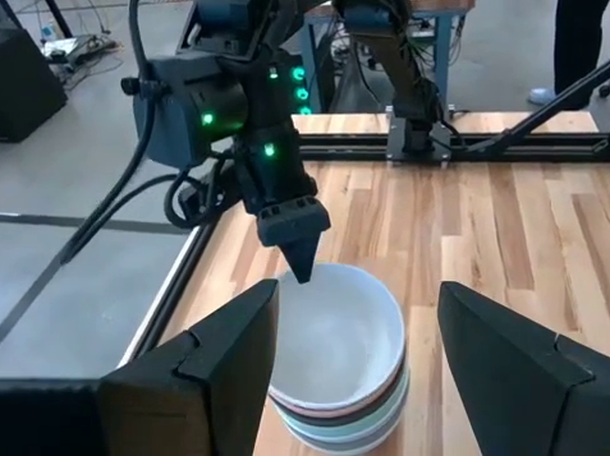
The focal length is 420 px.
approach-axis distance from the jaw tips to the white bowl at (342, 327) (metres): 0.28
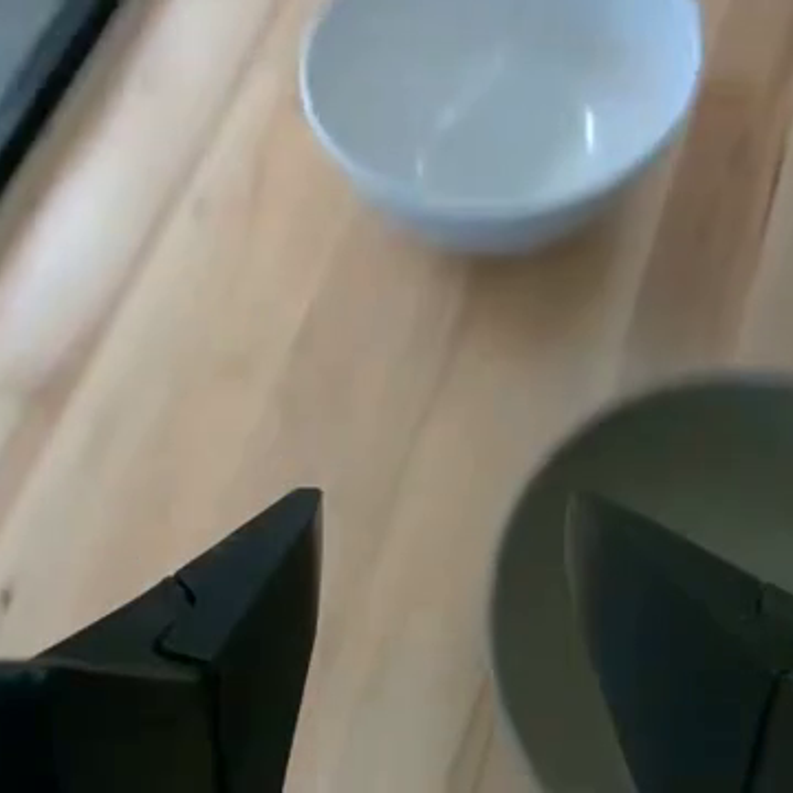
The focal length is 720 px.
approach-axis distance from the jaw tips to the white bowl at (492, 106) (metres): 0.24
